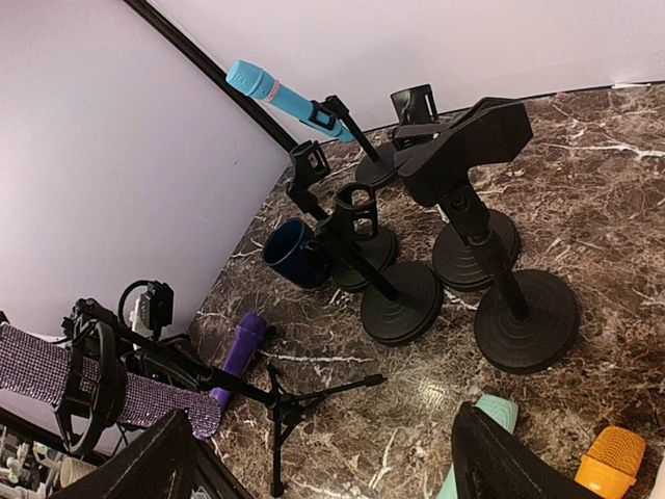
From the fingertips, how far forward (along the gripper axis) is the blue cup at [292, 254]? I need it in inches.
Along the tool axis, the blue cup at [292, 254] sits beyond the tool tip by 15.6 in.
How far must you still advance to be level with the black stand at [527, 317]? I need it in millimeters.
The approach-axis offset between the TCP and the black stand at [527, 317] is 178 mm.
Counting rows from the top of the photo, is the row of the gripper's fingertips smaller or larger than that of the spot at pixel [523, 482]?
The row number is smaller for the gripper's fingertips.
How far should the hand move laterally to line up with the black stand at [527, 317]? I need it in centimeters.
The arm's lateral step to align the jaws with the black stand at [527, 317] is 19.2 cm right.
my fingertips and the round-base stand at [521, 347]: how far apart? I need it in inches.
The round-base stand at [521, 347] is located 10.5 in from the end effector's fingertips.
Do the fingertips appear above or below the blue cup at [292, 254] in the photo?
In the photo, the fingertips are below the blue cup at [292, 254].
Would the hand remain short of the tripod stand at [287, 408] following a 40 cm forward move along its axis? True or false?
false
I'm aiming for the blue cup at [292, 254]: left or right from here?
Horizontally, the blue cup at [292, 254] is offset from the gripper to the left.
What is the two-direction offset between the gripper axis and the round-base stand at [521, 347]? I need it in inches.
The in-plane displacement from the gripper axis to the round-base stand at [521, 347] amounts to 7.2 in right and 4.6 in down.
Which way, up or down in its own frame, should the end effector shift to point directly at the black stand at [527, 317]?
For pointing at the black stand at [527, 317], the required vertical shift in the gripper frame is down.
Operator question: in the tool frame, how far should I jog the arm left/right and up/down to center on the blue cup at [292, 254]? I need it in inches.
In the gripper's frame, pointing the fingers straight at the blue cup at [292, 254] calls for a shift of 1.8 in left and 5.4 in down.
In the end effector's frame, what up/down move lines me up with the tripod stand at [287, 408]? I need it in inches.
The TCP, moving up or down in the tool frame to center on the tripod stand at [287, 408], needs to go 9.4 in down.
